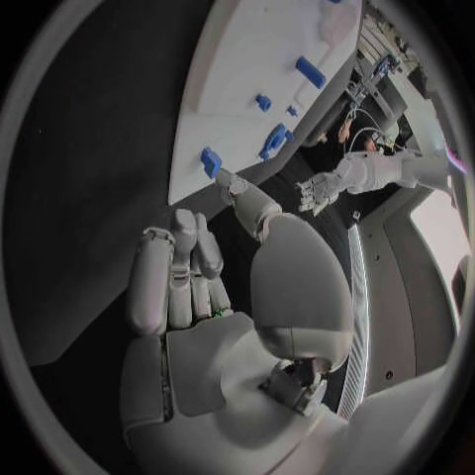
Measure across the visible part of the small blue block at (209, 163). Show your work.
Actual size ≈ 1.8 cm
Endpoints: (204, 168), (217, 156)
Apparent size = √((217 − 204)² + (168 − 156)²) = 18 px
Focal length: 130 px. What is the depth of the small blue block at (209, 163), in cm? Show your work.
Distance = focal length × actual size ÷ apparent size = 130 × 1.8 ÷ 18 = 13.0 cm
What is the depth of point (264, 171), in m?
0.501
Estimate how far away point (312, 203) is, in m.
0.377
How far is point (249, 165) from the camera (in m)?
0.301
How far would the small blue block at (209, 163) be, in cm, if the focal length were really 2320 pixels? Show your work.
Distance = focal length × actual size ÷ apparent size = 2320 × 1.8 ÷ 18 = 232.0 cm
